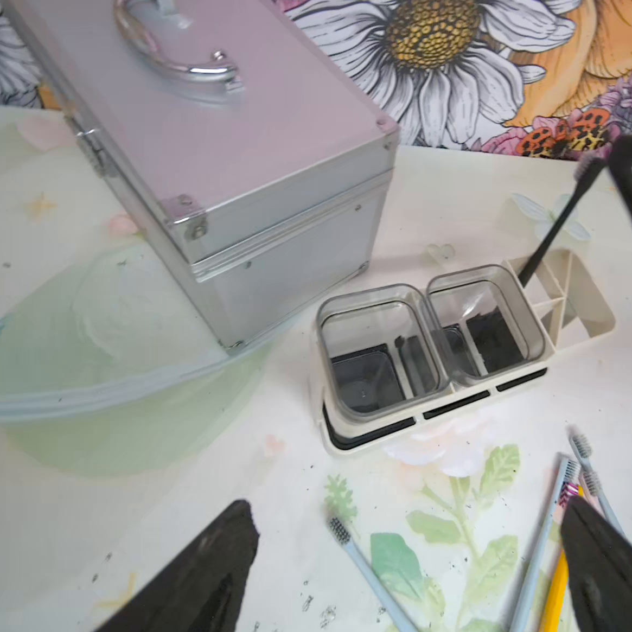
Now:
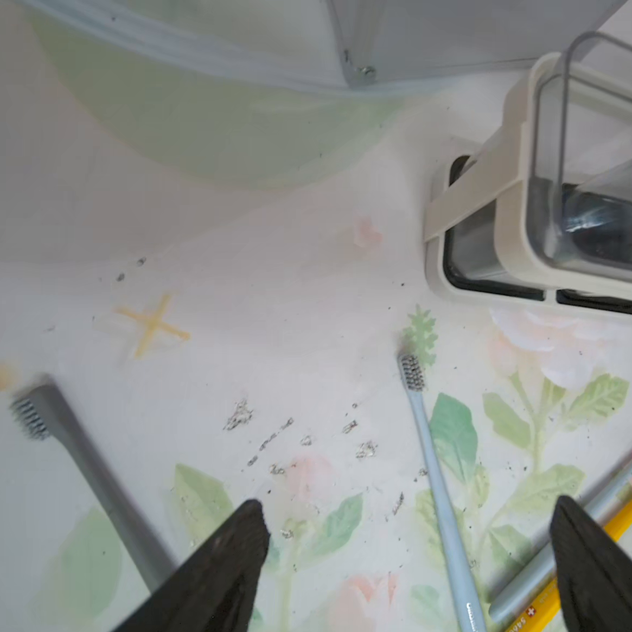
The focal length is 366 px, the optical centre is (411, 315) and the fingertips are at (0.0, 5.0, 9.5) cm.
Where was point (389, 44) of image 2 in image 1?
[244, 323]
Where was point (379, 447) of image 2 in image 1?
[337, 607]
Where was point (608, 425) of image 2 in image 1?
[517, 485]
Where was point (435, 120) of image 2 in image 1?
[297, 344]
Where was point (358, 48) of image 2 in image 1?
[225, 336]
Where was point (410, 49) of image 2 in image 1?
[258, 320]
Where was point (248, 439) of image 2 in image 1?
out of view
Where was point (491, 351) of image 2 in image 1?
[398, 478]
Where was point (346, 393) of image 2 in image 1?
[295, 575]
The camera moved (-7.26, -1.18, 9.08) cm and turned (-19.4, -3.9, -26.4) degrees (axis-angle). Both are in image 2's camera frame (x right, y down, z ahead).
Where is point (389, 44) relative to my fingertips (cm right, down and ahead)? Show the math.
Same point in image 1: (244, 323)
Lens distortion: small
With the camera's turn undone = (244, 323) rotated by (19.4, 3.9, 26.4) degrees = (304, 125)
Shift in x = 304 - 389 = -85 px
Pixels from centre = 304 - 411 = -107 px
Depth = (focal length × move right - pixels from centre × move ahead) / shift = (366 × (-7.26) - (-107) × 9.08) / (-85) = (-2657.16 - (-971.56)) / (-85) = -1685.6 / (-85) = 19.8 cm
Right of the camera ≈ -1.2 cm
Down from the camera ≈ -13.7 cm
From the fingertips = (right, down, depth) - fingertips = (-1.2, -13.7, 19.8) - (0.0, 5.0, 9.5) = (-1.2, -18.7, 10.3) cm
Between the fingers? no
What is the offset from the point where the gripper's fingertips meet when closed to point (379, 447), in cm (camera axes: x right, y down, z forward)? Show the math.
Same point in image 1: (337, 607)
Lens distortion: small, but non-square pixels can throw off triangulation
Depth by eye ≈ 21.3 cm
Right of the camera ≈ -1.9 cm
Down from the camera ≈ 7.2 cm
From the fingertips = (right, down, depth) - fingertips = (-1.9, 7.2, 21.3) - (0.0, 5.0, 9.5) = (-1.9, 2.2, 11.8) cm
Between the fingers? no
